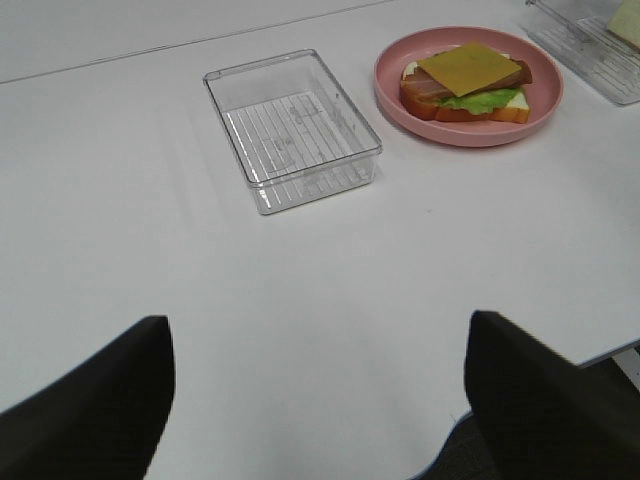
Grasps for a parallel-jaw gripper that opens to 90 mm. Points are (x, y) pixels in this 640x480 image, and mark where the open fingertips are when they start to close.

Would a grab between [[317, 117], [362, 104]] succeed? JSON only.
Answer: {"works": true}

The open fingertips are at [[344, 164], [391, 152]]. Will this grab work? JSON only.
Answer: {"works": false, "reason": "off_balance"}

